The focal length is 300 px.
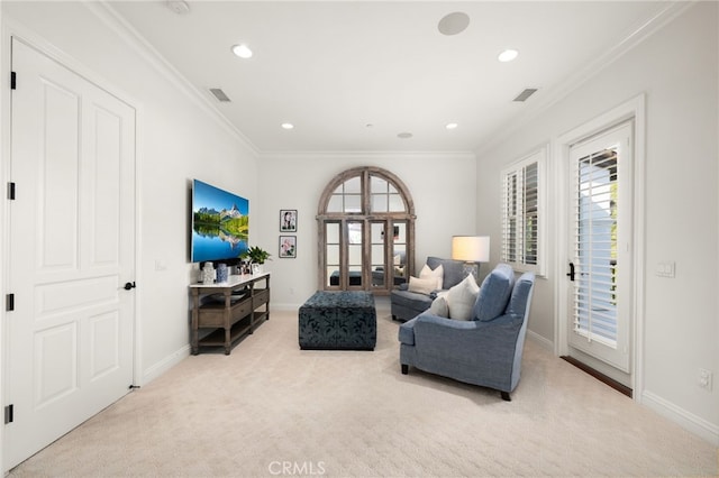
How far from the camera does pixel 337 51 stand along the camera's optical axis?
2.52 metres

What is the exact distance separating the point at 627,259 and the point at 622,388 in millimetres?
1063

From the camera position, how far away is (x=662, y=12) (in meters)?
2.05

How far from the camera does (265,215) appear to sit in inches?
218

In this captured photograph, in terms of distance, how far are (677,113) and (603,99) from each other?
2.36 ft

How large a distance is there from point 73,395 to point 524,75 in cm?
440

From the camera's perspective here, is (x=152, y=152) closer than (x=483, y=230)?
Yes

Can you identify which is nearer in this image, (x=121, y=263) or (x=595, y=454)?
(x=595, y=454)

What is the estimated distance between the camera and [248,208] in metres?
4.89

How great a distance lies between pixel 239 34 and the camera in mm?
2320

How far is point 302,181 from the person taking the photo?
18.1 ft

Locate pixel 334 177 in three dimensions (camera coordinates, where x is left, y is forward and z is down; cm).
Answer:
(45, 544, -110)

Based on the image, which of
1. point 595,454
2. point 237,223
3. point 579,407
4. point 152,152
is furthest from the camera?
point 237,223

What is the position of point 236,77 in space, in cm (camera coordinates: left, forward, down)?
(120, 296, -158)

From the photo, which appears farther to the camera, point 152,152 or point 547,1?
point 152,152

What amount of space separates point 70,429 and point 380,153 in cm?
499

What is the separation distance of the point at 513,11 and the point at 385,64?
1.04 meters

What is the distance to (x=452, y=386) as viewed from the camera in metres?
2.58

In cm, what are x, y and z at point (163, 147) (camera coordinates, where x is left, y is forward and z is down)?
(184, 283, -86)

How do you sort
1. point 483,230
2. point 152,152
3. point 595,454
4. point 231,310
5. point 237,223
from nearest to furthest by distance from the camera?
1. point 595,454
2. point 152,152
3. point 231,310
4. point 237,223
5. point 483,230

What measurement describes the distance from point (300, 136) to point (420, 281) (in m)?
2.91

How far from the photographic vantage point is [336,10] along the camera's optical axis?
2.08 metres

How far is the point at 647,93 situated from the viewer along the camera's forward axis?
7.39 feet
